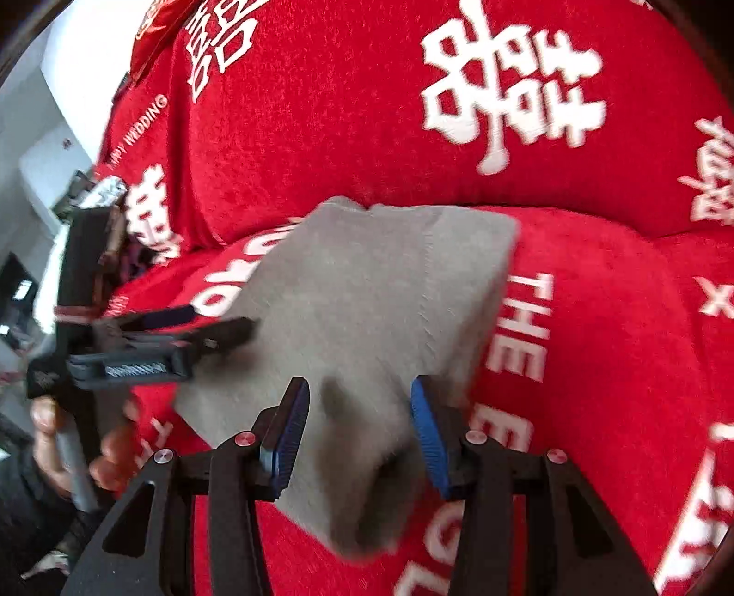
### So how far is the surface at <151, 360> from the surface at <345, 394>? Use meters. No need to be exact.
0.10m.

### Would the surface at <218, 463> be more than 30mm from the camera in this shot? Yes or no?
Yes.

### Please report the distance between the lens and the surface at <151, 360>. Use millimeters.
105mm.

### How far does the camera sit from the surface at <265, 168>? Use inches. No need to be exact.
14in.

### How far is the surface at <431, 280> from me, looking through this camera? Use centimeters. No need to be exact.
19cm.

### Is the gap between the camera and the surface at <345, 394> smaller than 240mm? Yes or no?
Yes.

